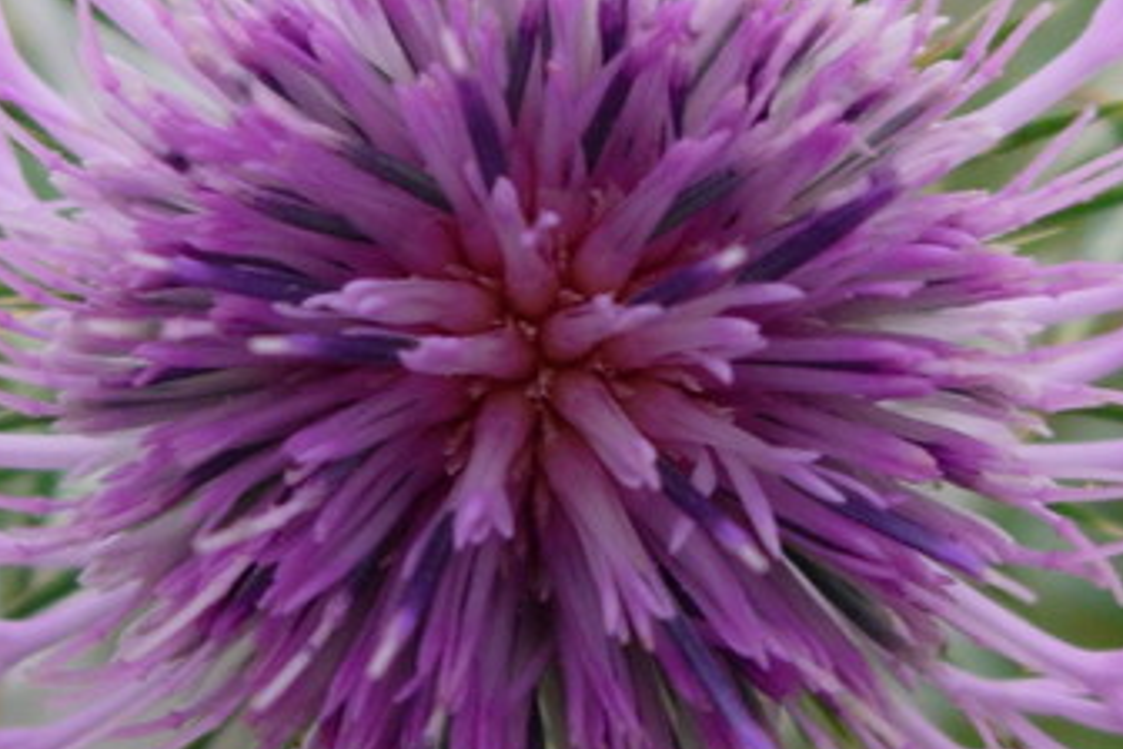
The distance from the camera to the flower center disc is 2.5 inches.
